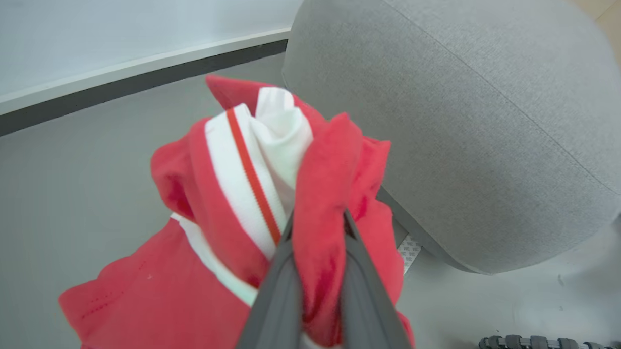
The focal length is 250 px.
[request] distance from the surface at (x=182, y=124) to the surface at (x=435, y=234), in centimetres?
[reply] 53.5 centimetres
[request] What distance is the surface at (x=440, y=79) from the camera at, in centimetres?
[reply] 31.1 centimetres
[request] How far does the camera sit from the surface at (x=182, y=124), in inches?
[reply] 20.3 inches
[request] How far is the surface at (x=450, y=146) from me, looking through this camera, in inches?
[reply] 12.8 inches
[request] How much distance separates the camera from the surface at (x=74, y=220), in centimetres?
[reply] 36.5 centimetres
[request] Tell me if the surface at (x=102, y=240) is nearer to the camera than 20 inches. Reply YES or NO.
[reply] YES
